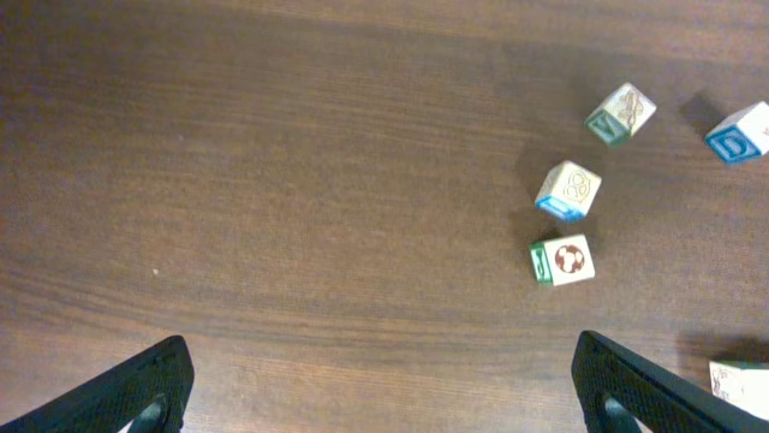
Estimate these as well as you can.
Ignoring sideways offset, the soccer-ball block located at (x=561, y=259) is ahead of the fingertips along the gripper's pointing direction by 162 mm.
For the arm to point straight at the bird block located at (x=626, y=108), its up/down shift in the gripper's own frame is 17 mm up.
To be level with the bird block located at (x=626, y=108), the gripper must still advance 229 mm.
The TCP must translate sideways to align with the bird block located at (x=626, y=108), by 183 mm to the right.
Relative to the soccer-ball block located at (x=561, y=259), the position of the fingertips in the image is lower.
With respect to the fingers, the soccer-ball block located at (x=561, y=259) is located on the right.
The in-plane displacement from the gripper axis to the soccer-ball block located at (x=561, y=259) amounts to 124 mm to the right and 74 mm down.
